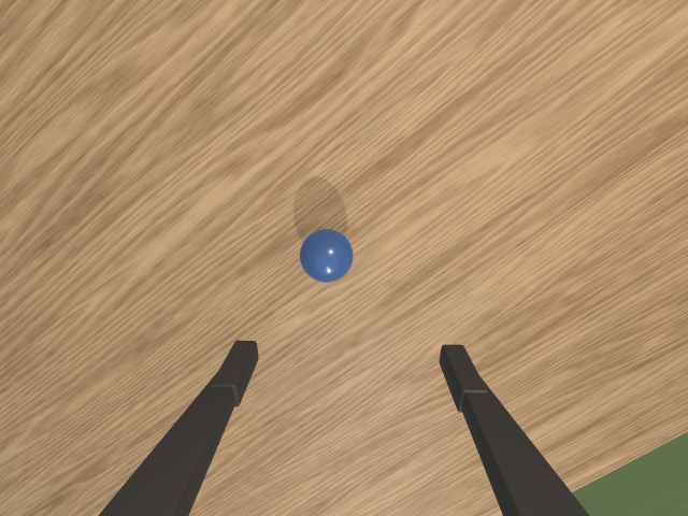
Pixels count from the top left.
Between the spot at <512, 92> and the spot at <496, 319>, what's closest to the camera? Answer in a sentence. That's the spot at <512, 92>.
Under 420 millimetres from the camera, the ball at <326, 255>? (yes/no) yes
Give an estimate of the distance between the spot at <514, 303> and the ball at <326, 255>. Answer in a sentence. That's roughly 184 millimetres.
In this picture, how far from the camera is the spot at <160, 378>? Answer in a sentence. The camera is 269 millimetres from the spot at <160, 378>.
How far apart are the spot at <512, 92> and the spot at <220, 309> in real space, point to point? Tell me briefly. Best guess: 279 millimetres.
